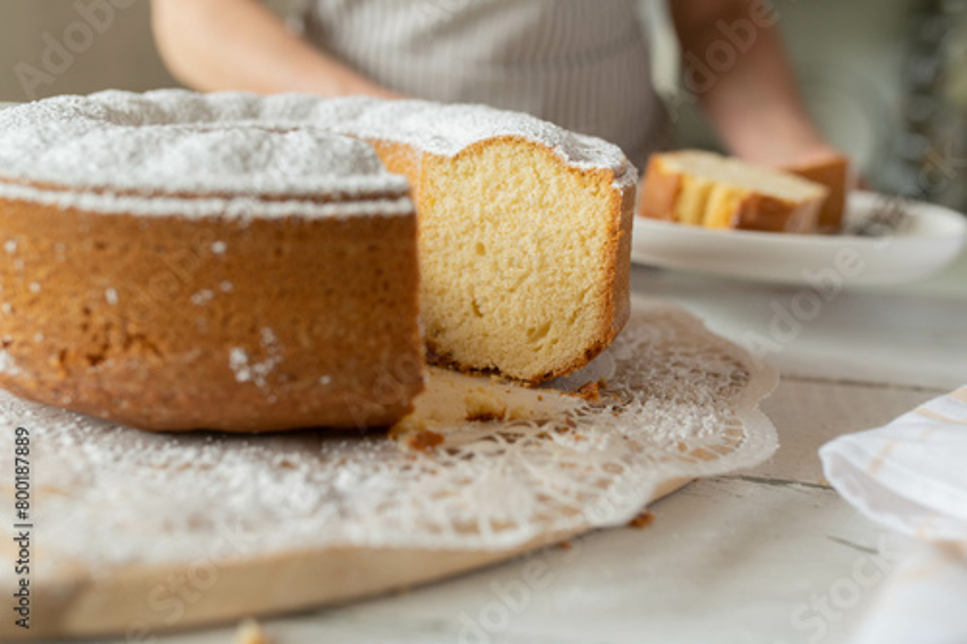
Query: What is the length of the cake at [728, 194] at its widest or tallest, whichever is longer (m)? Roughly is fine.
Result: 0.09
